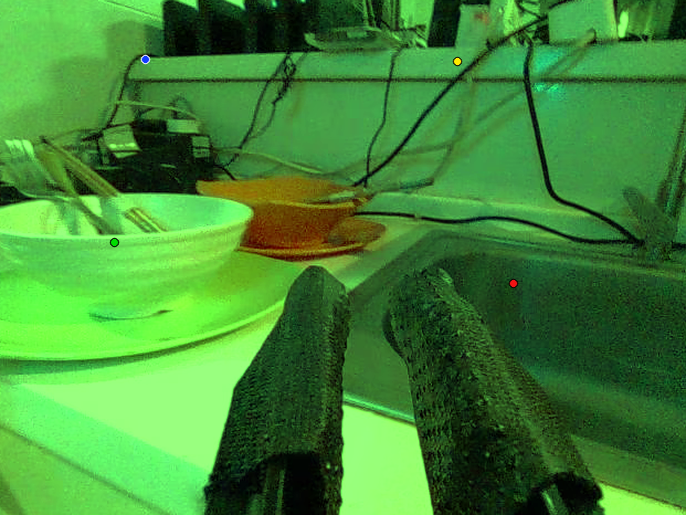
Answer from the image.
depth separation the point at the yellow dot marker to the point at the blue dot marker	25.6cm
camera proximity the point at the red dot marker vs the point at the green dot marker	the point at the green dot marker
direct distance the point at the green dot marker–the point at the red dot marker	45.0cm
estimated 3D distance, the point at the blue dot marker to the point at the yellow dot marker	60.2cm
